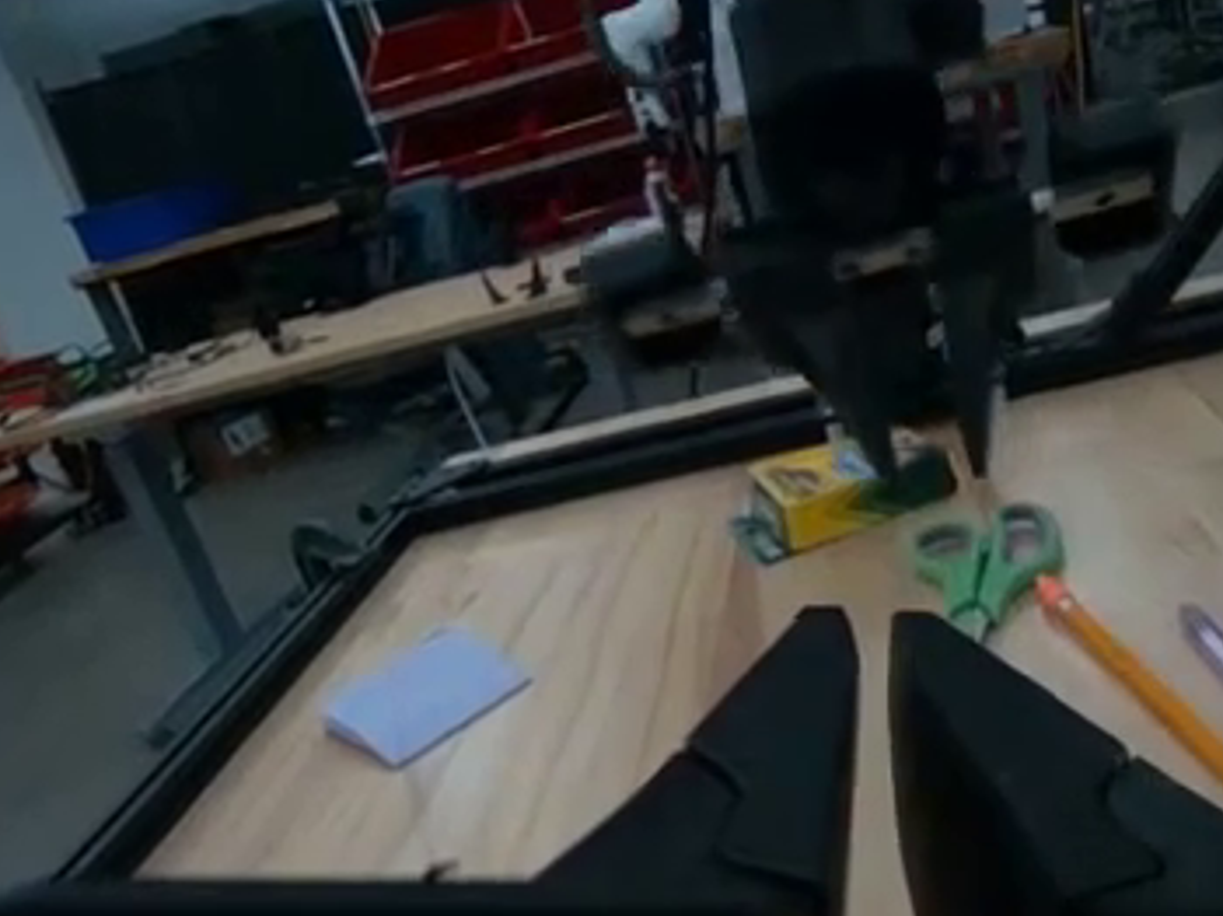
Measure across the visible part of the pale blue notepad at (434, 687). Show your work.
Physical size ≈ 8.4 cm
Opposite edges: (352, 740), (493, 650)
Apparent size = √((493 - 352)² + (740 - 650)²) = 167 px
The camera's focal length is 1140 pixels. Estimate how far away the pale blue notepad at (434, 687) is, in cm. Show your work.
Distance from the camera = focal length × physical size / apparent size = 1140 × 8.4 / 167 = 57.3 cm
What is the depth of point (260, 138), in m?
4.88
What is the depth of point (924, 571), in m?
0.55
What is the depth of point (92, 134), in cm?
485.9
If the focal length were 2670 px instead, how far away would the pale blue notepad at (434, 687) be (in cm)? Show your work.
Distance from the camera = focal length × physical size / apparent size = 2670 × 8.4 / 167 = 134.3 cm
